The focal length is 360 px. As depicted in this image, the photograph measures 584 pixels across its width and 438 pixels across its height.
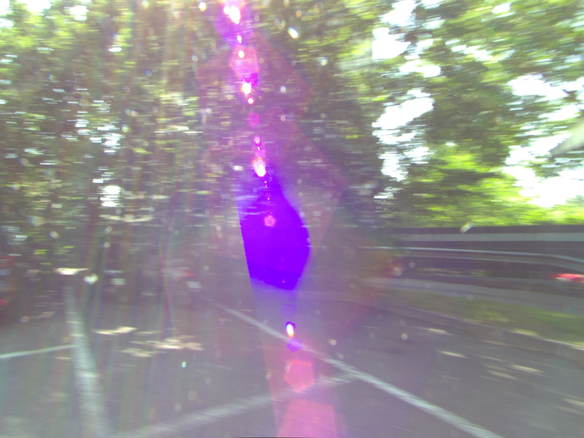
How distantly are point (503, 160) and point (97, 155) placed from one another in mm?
11094

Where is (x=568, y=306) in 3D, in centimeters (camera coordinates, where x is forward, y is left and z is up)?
(736, -543, -166)

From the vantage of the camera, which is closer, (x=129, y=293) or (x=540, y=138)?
(x=129, y=293)

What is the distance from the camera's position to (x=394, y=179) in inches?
278

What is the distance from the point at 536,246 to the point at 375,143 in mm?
6742

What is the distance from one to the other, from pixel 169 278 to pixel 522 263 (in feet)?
29.2

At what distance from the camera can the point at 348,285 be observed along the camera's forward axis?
787 cm

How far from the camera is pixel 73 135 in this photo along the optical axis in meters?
7.56

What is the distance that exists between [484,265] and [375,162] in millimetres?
6434

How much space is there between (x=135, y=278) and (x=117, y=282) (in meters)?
2.13

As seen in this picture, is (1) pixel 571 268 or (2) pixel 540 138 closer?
(1) pixel 571 268

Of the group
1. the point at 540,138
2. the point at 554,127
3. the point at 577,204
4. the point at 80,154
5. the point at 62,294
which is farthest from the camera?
the point at 577,204

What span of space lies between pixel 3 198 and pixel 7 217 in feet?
1.61

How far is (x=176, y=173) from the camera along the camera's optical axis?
741 cm

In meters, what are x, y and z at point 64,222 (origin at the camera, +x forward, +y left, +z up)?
(8.60, 5.66, -0.09)

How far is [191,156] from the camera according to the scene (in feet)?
27.9

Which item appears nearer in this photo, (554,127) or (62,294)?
(62,294)

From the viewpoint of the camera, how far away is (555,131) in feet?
39.7

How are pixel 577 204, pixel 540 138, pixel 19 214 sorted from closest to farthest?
pixel 19 214, pixel 540 138, pixel 577 204

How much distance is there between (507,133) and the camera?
455 inches

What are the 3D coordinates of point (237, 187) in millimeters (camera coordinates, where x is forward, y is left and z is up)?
(7942, 1225, 674)

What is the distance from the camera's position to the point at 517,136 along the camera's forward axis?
12.5m

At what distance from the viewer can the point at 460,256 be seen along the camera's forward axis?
34.8 ft
